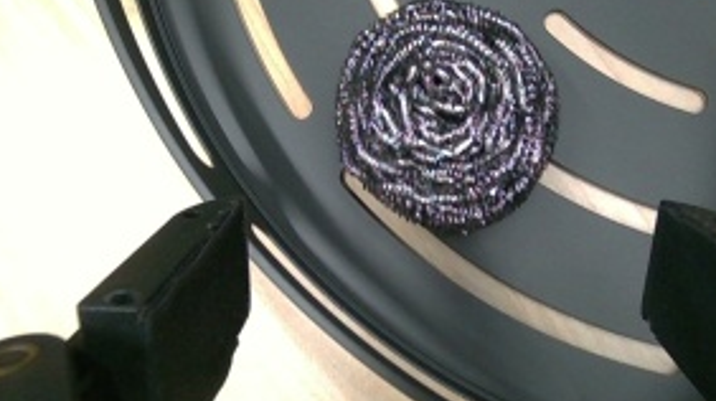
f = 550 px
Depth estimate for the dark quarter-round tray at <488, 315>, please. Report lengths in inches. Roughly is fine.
7 in
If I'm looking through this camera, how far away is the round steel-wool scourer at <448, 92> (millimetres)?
138 mm
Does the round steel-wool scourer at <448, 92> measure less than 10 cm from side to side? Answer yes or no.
Yes
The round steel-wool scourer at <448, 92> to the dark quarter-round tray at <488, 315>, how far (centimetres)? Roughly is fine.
7 cm
